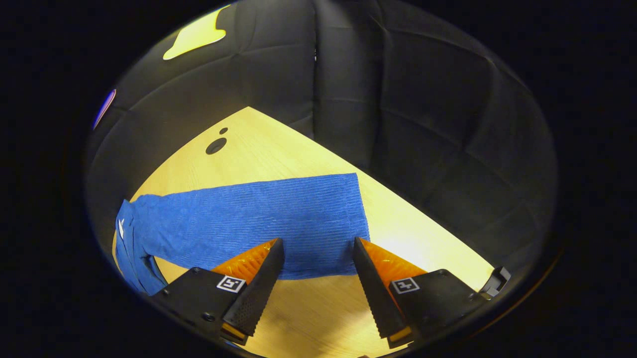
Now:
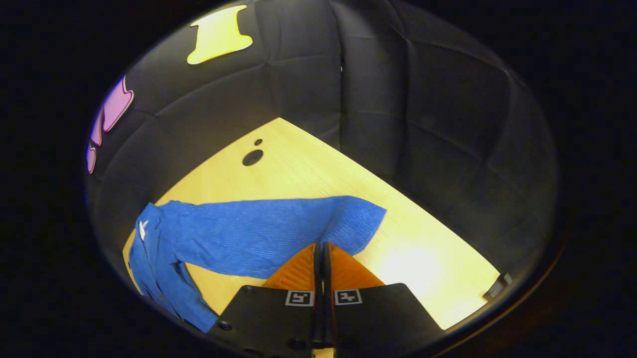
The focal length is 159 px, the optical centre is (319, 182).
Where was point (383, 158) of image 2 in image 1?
[357, 147]
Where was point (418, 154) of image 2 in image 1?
[394, 142]
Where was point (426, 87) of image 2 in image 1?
[402, 75]
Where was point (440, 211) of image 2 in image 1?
[418, 199]
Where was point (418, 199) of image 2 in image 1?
[395, 187]
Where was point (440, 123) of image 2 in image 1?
[416, 110]
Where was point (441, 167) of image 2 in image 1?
[417, 154]
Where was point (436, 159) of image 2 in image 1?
[412, 146]
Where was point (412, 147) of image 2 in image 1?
[387, 134]
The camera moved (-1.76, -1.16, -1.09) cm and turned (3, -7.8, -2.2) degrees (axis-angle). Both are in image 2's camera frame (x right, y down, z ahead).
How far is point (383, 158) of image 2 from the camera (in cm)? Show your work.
Match in image 1: (357, 147)
Lens distortion: too large to triangulate
Depth ≈ 58.7 cm
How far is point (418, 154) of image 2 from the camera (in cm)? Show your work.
Match in image 1: (394, 142)
Lens distortion: too large to triangulate
Depth ≈ 45.7 cm
